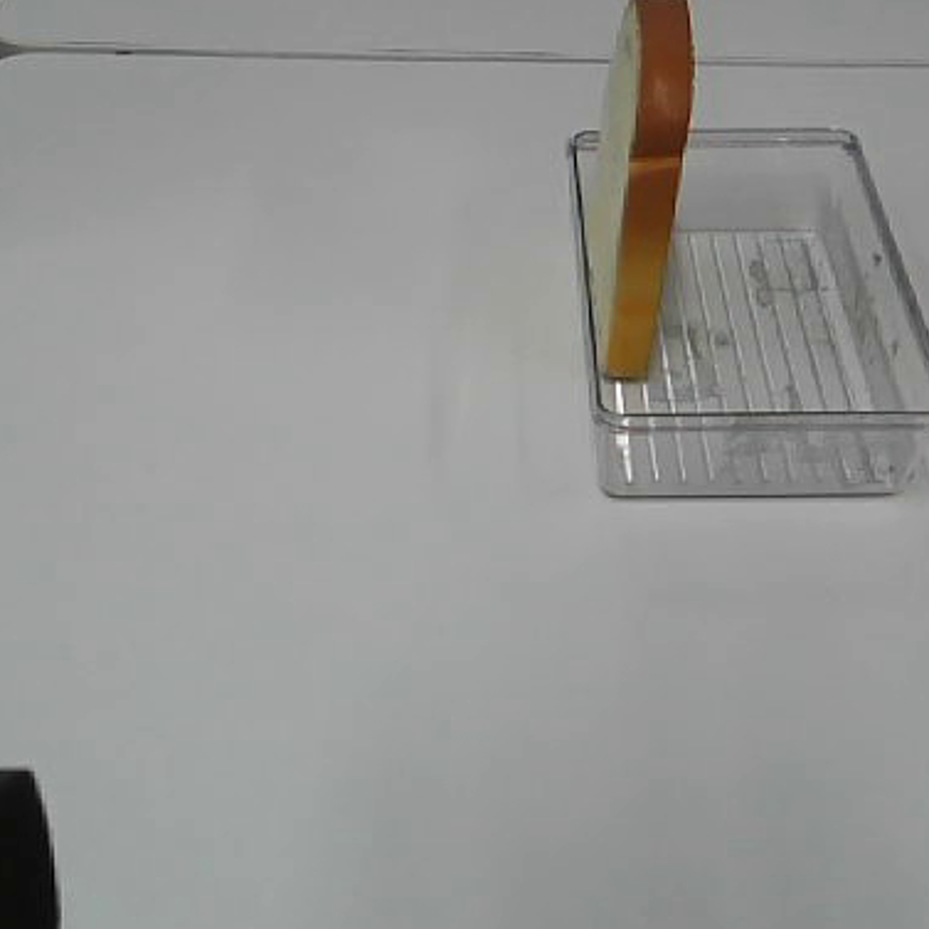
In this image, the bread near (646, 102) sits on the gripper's right.
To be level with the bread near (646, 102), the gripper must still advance 0.365m.
